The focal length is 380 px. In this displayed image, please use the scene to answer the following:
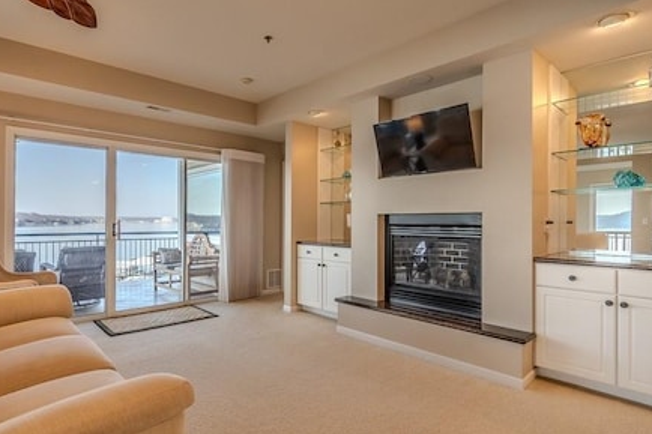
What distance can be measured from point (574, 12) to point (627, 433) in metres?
2.43

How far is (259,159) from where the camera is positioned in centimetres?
556

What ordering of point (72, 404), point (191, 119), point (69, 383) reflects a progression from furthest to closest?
point (191, 119)
point (69, 383)
point (72, 404)

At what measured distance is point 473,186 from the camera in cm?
321

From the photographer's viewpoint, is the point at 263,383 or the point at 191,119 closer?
the point at 263,383

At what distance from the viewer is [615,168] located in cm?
313

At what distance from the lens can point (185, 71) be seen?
382 centimetres

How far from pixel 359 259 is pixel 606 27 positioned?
259 centimetres

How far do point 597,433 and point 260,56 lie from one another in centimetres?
362

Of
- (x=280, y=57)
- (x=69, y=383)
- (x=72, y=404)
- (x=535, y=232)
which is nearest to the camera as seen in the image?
(x=72, y=404)

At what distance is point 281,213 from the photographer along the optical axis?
600cm

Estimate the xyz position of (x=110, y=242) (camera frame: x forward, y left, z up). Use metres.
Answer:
(4.16, 2.46, -0.29)

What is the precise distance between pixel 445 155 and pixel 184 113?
2.88 metres

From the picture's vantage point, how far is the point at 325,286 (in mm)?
4453

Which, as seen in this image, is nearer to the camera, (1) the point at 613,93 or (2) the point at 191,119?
(1) the point at 613,93

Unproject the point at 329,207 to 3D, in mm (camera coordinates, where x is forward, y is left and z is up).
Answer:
(5212, -21, 119)

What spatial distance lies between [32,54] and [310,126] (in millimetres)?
2985

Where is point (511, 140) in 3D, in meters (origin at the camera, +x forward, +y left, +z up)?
(2.98, -1.36, 0.57)

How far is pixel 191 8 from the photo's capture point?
270 cm

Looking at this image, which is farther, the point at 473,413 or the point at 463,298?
the point at 463,298

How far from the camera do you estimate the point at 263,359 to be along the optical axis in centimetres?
308

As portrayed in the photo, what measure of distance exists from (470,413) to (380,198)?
204 cm

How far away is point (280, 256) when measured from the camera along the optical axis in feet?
19.6
